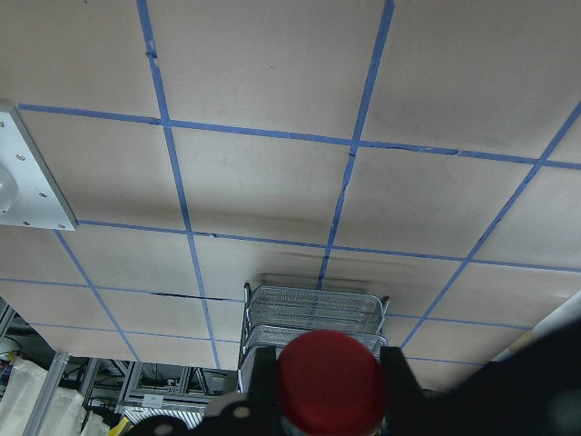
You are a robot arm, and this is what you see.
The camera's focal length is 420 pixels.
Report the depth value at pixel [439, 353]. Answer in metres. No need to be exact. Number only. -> 1.06
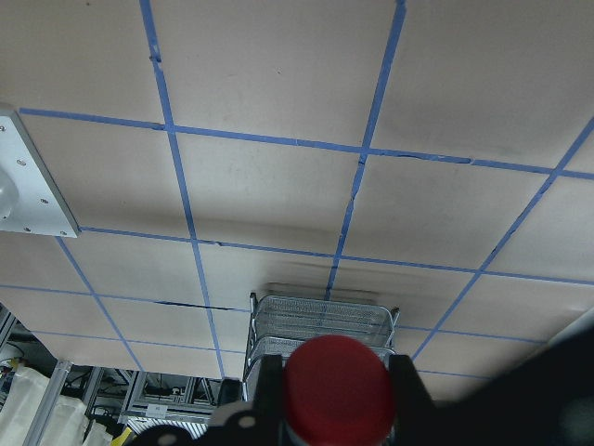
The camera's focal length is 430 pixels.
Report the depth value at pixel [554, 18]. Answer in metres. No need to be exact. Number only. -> 0.39
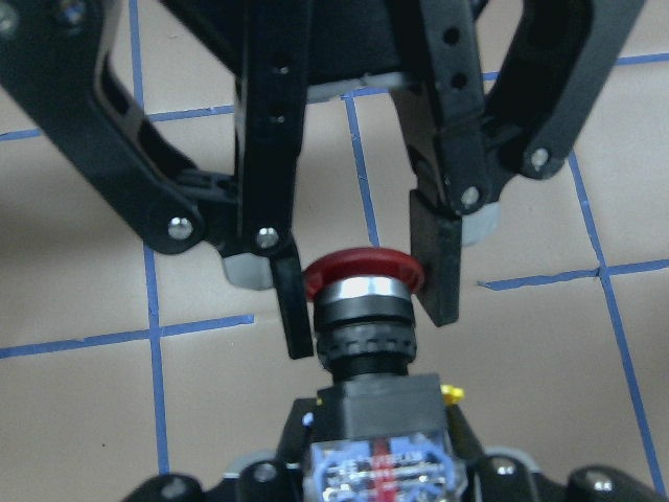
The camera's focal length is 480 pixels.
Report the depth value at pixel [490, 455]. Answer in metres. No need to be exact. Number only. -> 0.12
